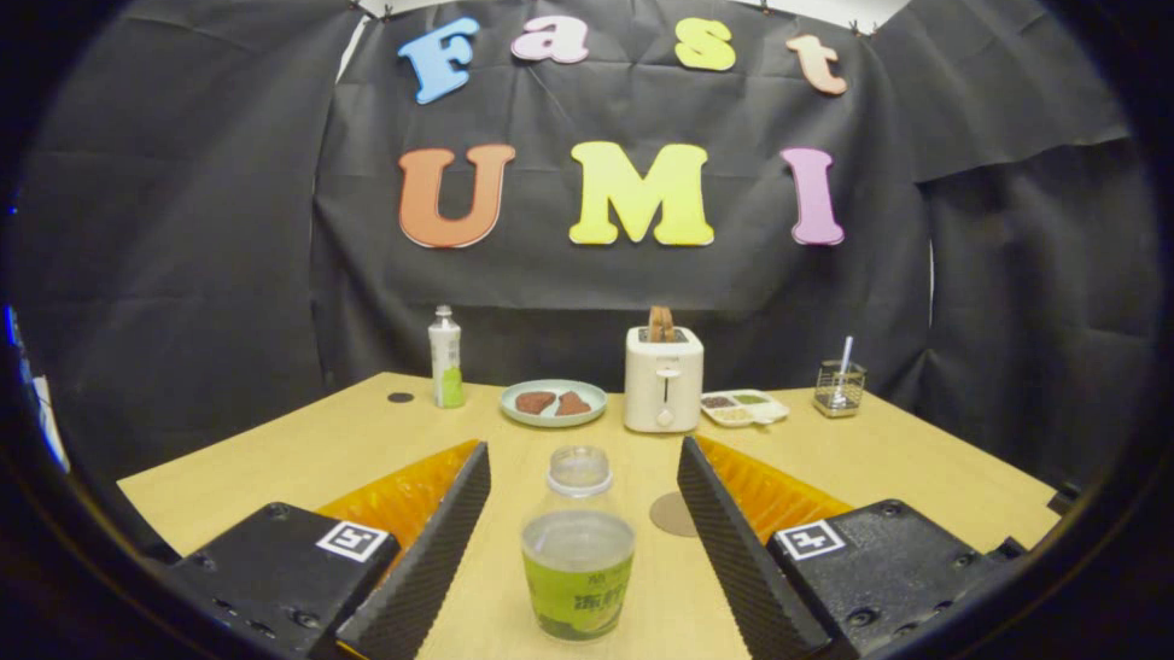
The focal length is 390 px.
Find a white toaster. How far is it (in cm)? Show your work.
Position in the image: (661, 387)
Edges: (625, 380), (701, 380)
Apparent size = 701 - 625 = 76 px
Actual size ≈ 11.6 cm
Depth = focal length * actual size / apparent size = 390 * 11.6 / 76 = 59.5 cm
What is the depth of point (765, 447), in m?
0.484
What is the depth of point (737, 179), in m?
0.846
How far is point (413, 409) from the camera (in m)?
0.606
